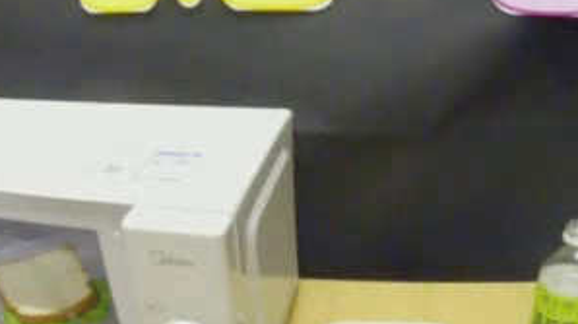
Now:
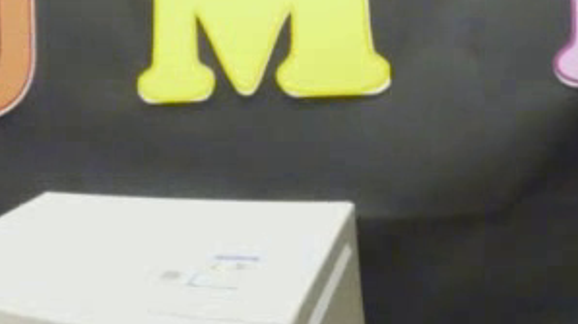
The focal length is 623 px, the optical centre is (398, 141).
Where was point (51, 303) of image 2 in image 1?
out of view
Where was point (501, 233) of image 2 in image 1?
[428, 155]
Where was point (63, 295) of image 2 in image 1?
[5, 186]
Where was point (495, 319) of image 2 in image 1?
[419, 241]
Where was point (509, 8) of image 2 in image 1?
out of view
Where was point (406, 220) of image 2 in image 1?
[338, 135]
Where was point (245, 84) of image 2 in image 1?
out of view
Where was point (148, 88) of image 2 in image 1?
out of view
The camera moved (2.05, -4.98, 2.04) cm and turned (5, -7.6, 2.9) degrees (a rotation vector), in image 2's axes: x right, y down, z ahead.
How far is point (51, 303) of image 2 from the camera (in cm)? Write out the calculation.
In image 1: out of view, so can't triangulate
Depth ≈ 44.2 cm
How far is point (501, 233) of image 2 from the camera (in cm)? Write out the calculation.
In image 1: (428, 155)
Lens distortion: too large to triangulate
Depth ≈ 83.3 cm
